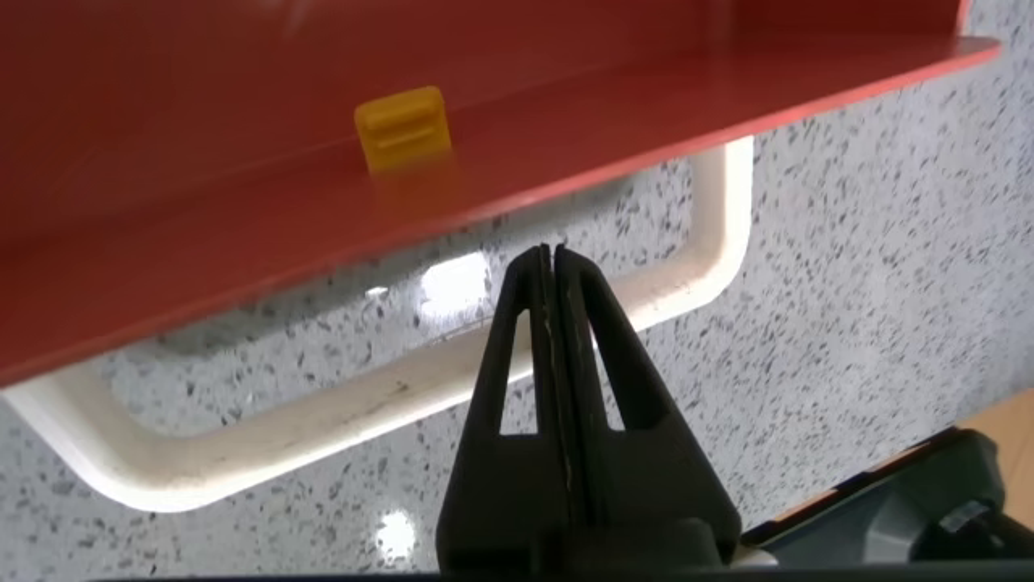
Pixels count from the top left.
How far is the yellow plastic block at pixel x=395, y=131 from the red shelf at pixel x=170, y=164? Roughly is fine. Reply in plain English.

Close to 5 cm.

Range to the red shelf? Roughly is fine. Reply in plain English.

Depth: 11 cm.

